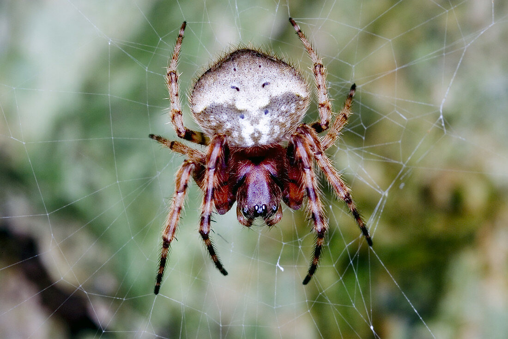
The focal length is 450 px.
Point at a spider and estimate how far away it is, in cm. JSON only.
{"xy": [255, 144], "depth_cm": 3.6}
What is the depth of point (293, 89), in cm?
3.5
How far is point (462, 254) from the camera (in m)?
0.04
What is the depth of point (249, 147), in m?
0.04
